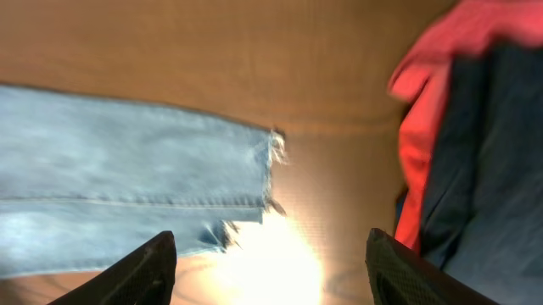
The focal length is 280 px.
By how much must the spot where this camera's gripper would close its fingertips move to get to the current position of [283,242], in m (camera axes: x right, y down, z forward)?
(0.021, 0.092, 0.287)

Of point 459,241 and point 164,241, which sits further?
point 459,241

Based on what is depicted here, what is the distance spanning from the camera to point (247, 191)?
377mm

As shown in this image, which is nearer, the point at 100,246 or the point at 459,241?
the point at 459,241

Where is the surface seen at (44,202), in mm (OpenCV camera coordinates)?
(-344, 79, 418)

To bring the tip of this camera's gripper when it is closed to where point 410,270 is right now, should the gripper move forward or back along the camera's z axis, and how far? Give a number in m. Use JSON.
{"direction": "back", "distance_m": 0.028}

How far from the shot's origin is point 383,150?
34.8cm

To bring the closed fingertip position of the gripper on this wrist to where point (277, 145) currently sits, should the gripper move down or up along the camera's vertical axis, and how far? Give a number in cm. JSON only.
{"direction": "up", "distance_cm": 4.3}

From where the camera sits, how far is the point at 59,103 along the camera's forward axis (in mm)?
391

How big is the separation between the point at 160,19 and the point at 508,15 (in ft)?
1.326

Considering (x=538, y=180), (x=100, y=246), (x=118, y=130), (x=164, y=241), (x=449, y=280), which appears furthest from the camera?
(x=100, y=246)

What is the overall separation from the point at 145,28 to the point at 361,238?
0.400 meters

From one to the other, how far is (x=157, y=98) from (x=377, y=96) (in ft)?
0.941

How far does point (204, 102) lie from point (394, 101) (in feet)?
0.793

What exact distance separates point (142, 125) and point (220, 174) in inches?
5.02

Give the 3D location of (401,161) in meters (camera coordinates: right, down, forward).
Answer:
(0.157, 0.012, 0.325)

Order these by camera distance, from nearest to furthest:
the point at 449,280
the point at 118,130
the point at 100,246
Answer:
the point at 449,280
the point at 118,130
the point at 100,246

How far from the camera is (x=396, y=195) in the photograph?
353mm

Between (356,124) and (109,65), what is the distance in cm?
34.1

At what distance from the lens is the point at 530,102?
28.0cm

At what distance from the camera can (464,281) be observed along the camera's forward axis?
1.031 feet

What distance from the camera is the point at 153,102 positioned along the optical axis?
1.227ft

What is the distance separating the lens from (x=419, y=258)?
71 mm

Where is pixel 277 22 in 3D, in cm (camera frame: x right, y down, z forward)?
(1.1, -16.0, 34.1)

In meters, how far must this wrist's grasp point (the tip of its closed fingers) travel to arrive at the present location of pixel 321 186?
0.278

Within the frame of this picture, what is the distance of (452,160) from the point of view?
0.296m

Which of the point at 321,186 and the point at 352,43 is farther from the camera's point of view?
the point at 321,186
